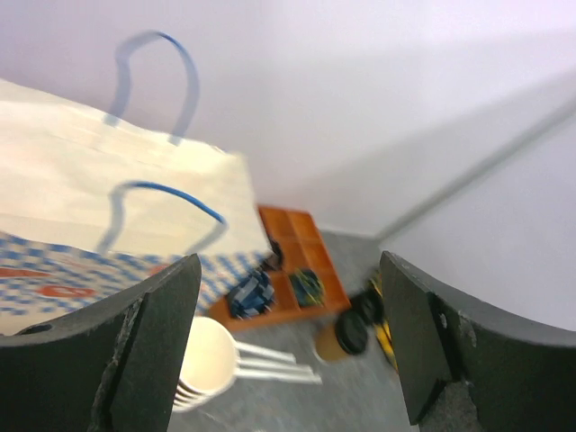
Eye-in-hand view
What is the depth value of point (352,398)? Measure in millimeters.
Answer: 733 mm
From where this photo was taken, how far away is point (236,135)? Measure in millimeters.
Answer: 623 mm
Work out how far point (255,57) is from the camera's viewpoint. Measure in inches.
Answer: 19.8 in
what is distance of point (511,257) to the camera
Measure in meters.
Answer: 0.955 m
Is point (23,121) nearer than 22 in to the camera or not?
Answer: Yep
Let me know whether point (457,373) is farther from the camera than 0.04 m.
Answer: Yep
